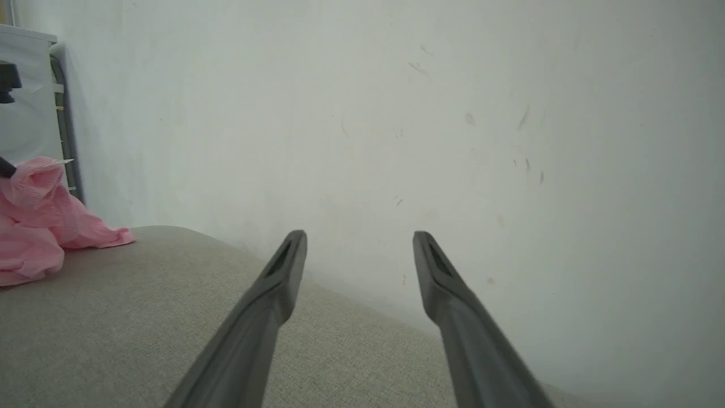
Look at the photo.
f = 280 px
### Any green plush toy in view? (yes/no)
No

### Estimate depth: the pale wall located at 397,113. Not visible? Then just say 'not visible'.
Roughly 0.413 m

